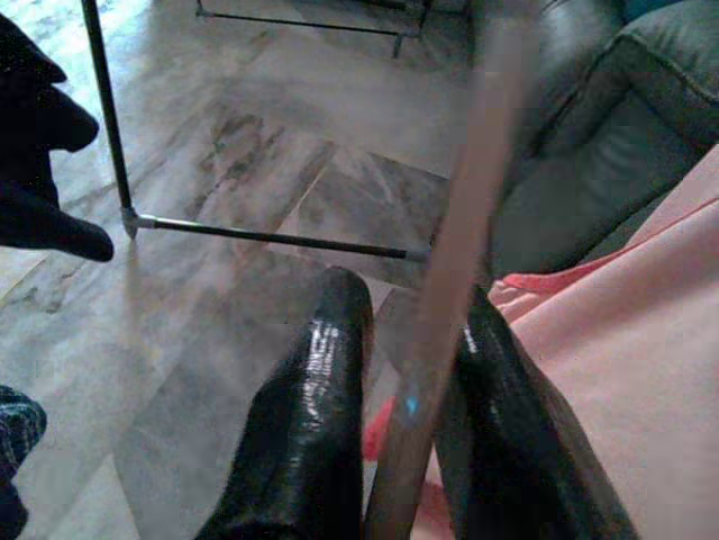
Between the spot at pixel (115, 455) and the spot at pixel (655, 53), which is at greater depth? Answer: Probably the spot at pixel (115, 455).
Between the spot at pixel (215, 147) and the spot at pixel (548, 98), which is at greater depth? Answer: Probably the spot at pixel (215, 147).
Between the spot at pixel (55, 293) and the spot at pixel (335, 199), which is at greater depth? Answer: Probably the spot at pixel (335, 199).
